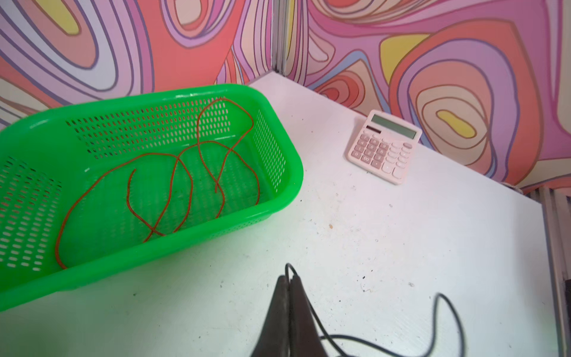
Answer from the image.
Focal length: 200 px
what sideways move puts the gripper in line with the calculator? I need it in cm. right 20.5
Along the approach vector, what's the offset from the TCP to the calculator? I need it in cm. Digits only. 33.6
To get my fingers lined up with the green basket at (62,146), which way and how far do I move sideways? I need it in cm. left 34.6
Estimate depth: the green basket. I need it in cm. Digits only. 30.9
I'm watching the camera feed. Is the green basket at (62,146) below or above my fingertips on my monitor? above
